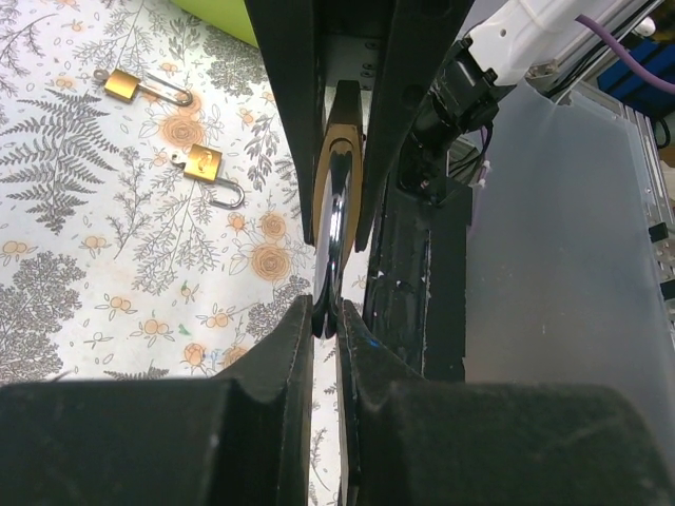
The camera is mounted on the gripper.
Find the difference in distance from the camera, point x=579, y=135 versus point x=439, y=258. In centimetres, please. -> 23.2 cm
Is point x=640, y=395 further back in the scene than point x=489, y=86? (yes/no) -> yes
Depth check: which is nearer the camera, point x=52, y=337 or point x=149, y=211? -> point x=52, y=337
Tell me how far into the scene point x=498, y=281 sits, measured from the camera. In centimetres, please. -> 53.2 cm
How far does point x=149, y=211 sit from point x=498, y=281? In centimetres, please. -> 42.1 cm
